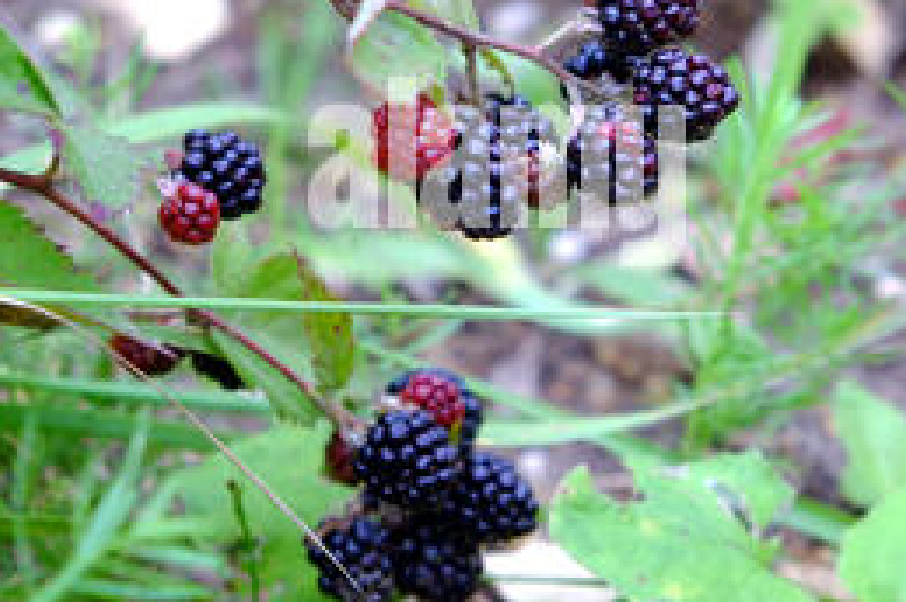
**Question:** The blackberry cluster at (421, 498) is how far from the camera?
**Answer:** Approximately 36.5 cm

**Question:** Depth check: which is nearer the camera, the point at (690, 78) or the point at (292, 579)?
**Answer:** The point at (690, 78)

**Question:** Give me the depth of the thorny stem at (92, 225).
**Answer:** Approximately 35.1 cm

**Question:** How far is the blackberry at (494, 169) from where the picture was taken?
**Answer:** Approximately 33.3 cm

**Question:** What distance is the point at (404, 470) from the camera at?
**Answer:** Approximately 36.2 cm

